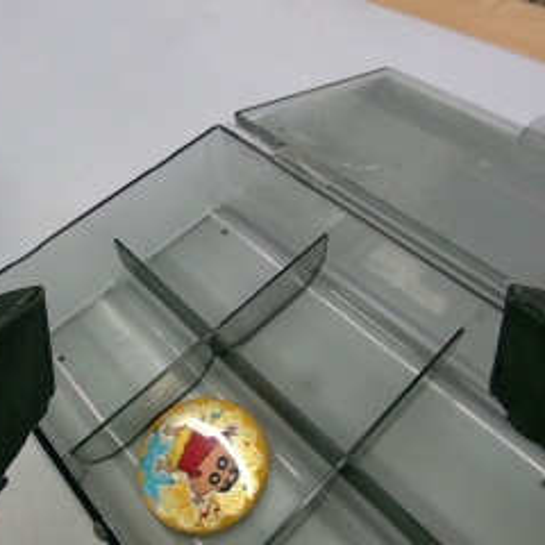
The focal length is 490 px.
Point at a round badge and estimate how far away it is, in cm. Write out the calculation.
Pixel: (203, 455)
Endpoints: (139, 465), (266, 465)
Size in the image = 266 − 139 = 127 px
Physical size ≈ 4.3 cm
Depth = focal length × physical size / size in the image = 490 × 4.3 / 127 = 16.6 cm
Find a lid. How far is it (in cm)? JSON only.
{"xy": [514, 212], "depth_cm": 21.0}
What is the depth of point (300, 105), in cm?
22.9
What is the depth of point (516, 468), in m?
0.155
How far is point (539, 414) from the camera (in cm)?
8.3
